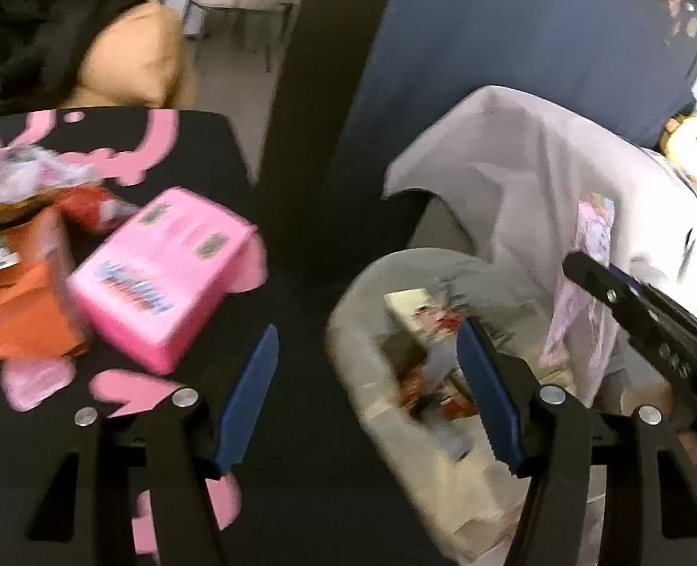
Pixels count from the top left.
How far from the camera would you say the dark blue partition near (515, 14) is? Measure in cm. About 31.9cm.
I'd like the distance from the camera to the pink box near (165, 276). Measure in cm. About 18.6cm.
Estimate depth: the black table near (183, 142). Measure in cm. About 34.7cm.
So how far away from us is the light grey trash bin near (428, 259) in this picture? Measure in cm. About 33.3cm.
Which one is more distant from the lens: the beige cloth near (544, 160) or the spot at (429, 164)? The spot at (429, 164).
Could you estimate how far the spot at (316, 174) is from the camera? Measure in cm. About 51.8cm.
